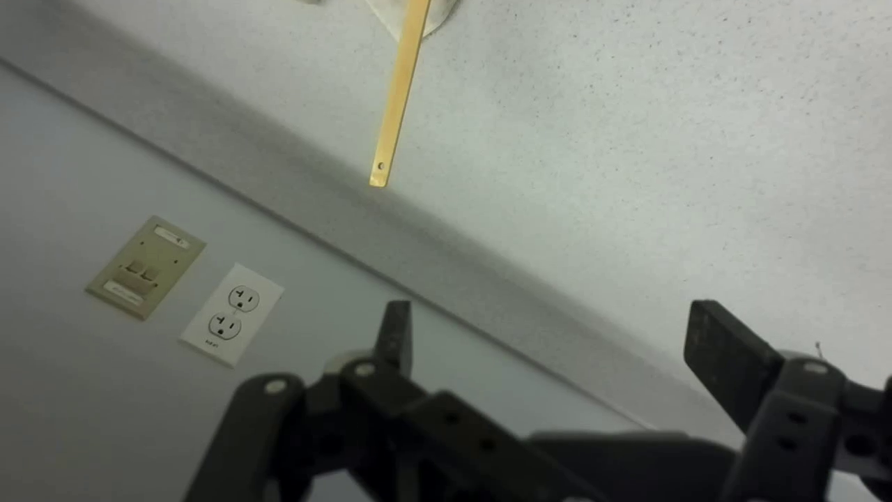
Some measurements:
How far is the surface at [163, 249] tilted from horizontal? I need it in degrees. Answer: 89 deg
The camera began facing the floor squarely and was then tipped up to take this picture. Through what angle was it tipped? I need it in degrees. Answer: 56 deg
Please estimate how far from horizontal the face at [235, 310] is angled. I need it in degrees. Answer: 89 deg
